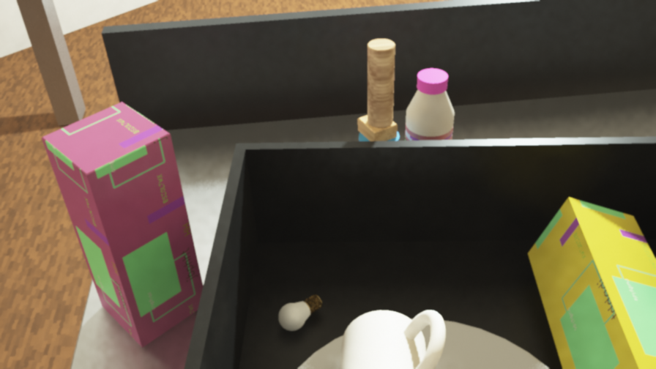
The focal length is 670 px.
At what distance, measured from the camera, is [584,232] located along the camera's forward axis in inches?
21.51

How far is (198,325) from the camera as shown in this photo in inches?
17.79

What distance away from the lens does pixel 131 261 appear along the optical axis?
53.5 centimetres

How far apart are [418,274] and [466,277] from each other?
0.045m

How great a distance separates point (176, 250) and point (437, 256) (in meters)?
0.255

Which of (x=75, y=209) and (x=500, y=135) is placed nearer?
(x=75, y=209)

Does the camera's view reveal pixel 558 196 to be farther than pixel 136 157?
Yes

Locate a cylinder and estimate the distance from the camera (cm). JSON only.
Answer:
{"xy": [381, 82], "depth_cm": 62.1}

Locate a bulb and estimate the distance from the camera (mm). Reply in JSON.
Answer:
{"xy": [298, 312], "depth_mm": 582}

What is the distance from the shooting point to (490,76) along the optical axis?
912mm

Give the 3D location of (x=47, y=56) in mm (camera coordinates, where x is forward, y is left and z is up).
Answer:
(1918, 804, 366)

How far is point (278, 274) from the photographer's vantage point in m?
0.650

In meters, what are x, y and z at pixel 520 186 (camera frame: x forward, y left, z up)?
(0.633, -0.182, -0.002)

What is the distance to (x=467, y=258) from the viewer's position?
25.88 inches

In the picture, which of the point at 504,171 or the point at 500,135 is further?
the point at 500,135

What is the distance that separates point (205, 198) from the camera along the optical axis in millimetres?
752

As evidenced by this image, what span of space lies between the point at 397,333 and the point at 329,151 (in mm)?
191

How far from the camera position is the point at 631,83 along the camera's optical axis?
942 millimetres

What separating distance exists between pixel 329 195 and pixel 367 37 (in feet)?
0.970

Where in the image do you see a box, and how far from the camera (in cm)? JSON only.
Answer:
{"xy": [129, 218], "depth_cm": 51.5}
